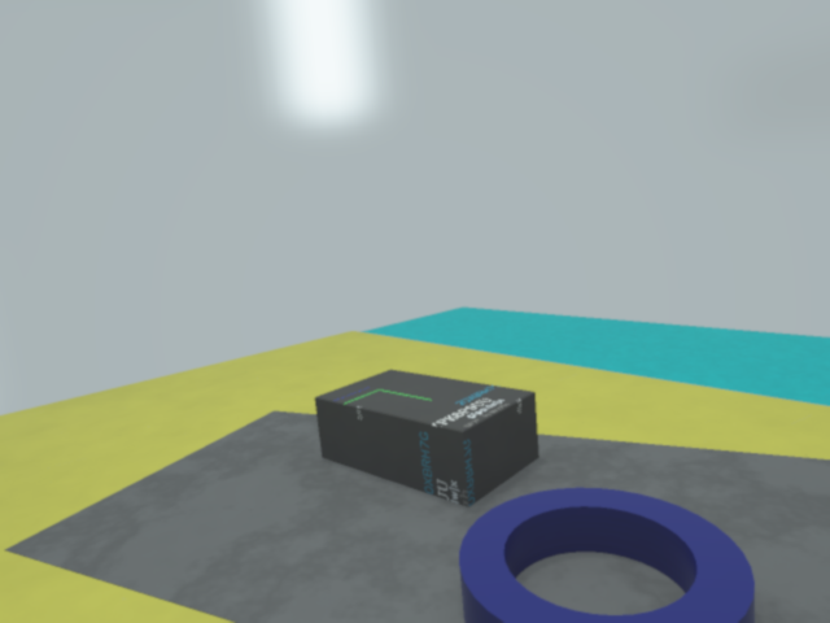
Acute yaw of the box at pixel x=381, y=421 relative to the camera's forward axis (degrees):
47
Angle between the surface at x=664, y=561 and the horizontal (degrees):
90
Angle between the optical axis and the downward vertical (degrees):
81
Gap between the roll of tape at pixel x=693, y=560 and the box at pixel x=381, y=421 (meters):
0.04
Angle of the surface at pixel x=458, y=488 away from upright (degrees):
0
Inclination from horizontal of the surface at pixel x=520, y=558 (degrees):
90
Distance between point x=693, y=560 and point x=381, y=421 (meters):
0.19
